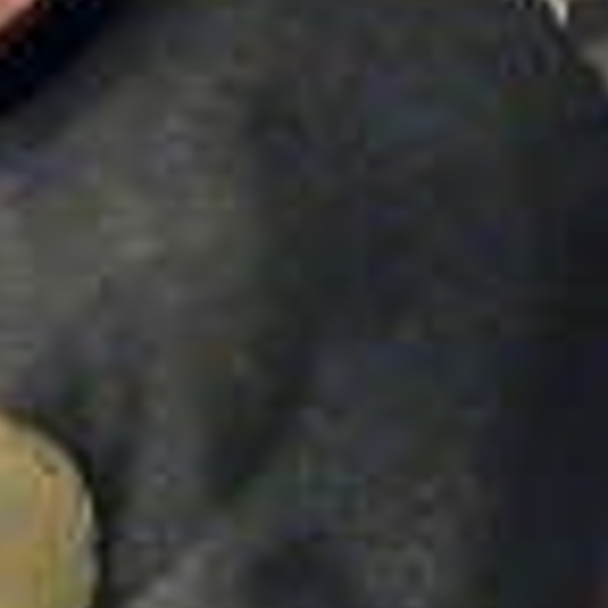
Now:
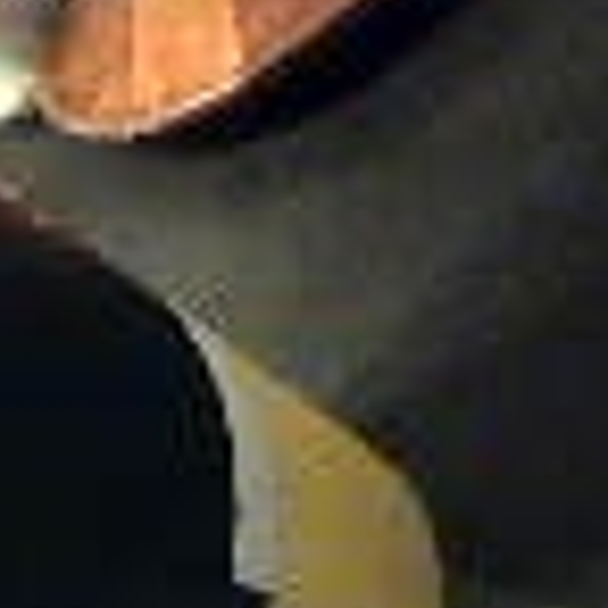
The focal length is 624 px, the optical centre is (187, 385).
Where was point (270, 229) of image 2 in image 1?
out of view
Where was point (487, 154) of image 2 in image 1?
[41, 183]
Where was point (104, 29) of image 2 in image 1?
out of view
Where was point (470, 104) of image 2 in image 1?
[45, 143]
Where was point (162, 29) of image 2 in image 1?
out of view
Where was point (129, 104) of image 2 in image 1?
out of view
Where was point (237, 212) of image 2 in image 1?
out of view
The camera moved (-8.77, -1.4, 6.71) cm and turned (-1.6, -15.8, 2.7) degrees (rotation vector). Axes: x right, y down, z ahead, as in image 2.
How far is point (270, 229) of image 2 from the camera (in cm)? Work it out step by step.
Match in image 1: out of view, so can't triangulate
Depth by eye ≈ 22.5 cm
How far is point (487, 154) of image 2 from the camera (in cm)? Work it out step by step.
Match in image 1: (41, 183)
Lens distortion: too large to triangulate
Depth by eye ≈ 17.5 cm
